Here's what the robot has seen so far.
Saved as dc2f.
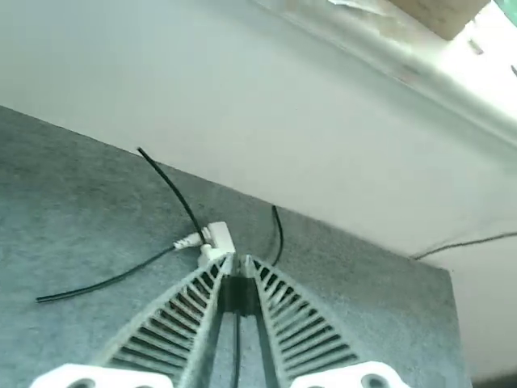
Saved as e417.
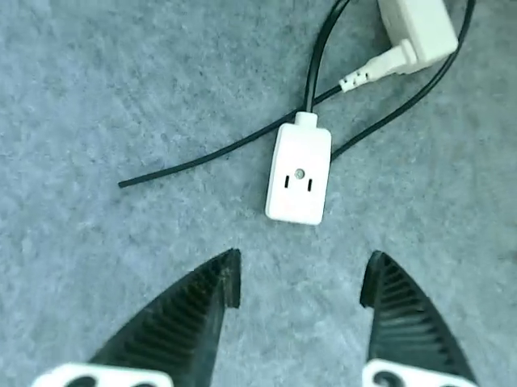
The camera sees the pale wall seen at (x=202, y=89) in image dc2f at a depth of 14in.
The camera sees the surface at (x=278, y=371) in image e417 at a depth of 9in.
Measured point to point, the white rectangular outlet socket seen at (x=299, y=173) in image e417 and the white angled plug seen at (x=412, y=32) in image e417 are 4in apart.
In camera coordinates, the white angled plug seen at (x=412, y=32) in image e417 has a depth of 8in.
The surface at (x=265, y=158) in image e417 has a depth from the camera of 8in.
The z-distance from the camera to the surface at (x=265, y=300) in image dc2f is 4in.
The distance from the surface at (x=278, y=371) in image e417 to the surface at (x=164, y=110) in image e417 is 7in.
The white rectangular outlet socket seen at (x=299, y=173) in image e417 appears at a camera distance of 8in.
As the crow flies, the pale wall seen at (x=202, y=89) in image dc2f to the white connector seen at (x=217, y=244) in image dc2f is 6in.
